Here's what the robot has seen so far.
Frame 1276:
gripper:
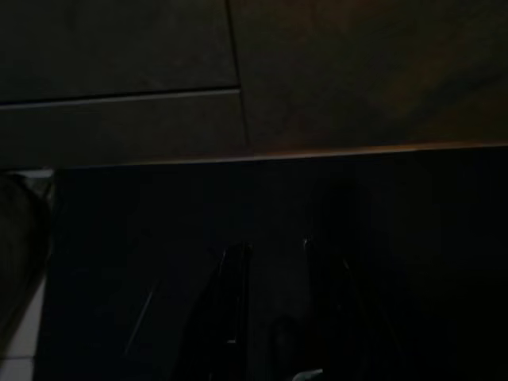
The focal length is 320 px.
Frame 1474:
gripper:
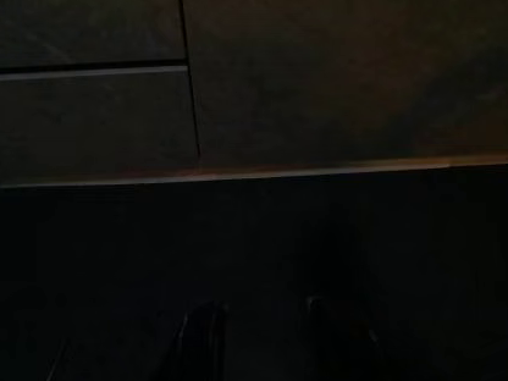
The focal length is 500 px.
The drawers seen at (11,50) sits 15.2 in from the camera.
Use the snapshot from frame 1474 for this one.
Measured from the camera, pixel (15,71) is 16.2 in away.
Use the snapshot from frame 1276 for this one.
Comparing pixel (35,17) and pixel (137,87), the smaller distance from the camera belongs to pixel (35,17).
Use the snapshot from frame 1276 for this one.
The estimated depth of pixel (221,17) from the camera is 11.9 in.
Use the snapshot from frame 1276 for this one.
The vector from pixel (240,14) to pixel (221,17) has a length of 0.7 in.
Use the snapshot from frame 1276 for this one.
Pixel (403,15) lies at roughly 12.2 in from the camera.
